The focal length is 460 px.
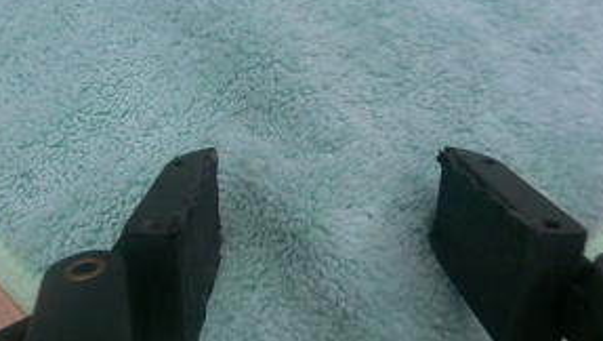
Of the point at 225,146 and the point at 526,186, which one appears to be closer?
the point at 526,186

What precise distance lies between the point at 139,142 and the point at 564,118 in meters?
0.10

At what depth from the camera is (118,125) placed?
0.11m

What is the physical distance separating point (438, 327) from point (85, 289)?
2.45 inches

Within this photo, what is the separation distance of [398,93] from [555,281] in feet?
0.19

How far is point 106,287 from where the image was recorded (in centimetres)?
6.0

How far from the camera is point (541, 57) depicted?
12.1cm

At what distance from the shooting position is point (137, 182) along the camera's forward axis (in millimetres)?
100

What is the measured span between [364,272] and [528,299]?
1.19 inches

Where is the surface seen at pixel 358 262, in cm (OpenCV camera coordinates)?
(1.1, 1.8, 9.2)

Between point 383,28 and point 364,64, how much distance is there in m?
0.02

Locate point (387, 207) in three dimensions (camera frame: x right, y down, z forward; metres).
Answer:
(0.018, 0.008, 0.097)

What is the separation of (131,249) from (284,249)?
35 mm

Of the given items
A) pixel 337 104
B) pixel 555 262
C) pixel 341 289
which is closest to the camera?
pixel 555 262

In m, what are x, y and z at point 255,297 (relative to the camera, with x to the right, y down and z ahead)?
(-0.009, 0.025, 0.090)

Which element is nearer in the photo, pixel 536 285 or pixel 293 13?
pixel 536 285

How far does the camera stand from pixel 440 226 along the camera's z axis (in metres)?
0.09

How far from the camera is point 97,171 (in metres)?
0.10

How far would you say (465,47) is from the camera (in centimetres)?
12.4

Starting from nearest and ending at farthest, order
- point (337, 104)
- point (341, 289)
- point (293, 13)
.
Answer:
point (341, 289) → point (337, 104) → point (293, 13)

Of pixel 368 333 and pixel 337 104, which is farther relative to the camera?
pixel 337 104

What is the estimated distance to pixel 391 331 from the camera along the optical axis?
86 millimetres

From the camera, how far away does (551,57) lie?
12.1 cm
